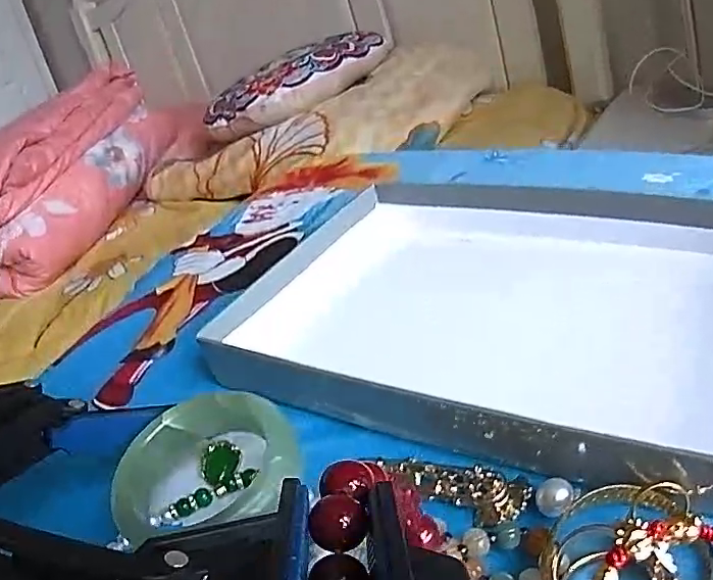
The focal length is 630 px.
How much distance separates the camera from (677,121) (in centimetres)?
84.4

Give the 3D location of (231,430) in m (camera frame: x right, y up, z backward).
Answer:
(-0.051, -0.057, -0.249)

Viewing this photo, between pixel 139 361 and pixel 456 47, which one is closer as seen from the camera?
pixel 139 361

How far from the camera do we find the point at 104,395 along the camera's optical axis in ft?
1.15

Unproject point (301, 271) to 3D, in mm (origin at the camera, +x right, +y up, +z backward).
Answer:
(-32, 11, -367)

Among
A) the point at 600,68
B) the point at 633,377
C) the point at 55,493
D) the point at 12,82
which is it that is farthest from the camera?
the point at 12,82

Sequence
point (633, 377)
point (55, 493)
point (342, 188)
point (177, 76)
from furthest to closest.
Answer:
1. point (177, 76)
2. point (342, 188)
3. point (55, 493)
4. point (633, 377)

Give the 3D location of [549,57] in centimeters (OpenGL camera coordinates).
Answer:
(36.3, 44.1, -109.3)

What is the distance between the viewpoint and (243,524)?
0.19 meters

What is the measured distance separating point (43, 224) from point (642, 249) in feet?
3.28

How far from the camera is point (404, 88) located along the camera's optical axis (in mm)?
1038

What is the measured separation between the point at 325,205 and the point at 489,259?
18.0cm

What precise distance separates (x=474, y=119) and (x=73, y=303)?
2.366 ft

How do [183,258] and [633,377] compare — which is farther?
[183,258]

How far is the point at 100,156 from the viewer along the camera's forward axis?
115.1cm

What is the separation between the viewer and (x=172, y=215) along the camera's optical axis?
3.704 feet

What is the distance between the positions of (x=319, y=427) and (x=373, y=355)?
0.163 ft

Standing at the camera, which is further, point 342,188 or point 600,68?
point 600,68

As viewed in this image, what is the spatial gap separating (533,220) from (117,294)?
68.5 centimetres

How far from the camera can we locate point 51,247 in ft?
3.35

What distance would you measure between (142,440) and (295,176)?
375 mm

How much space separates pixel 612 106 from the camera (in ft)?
3.15

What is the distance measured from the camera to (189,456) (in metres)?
0.25
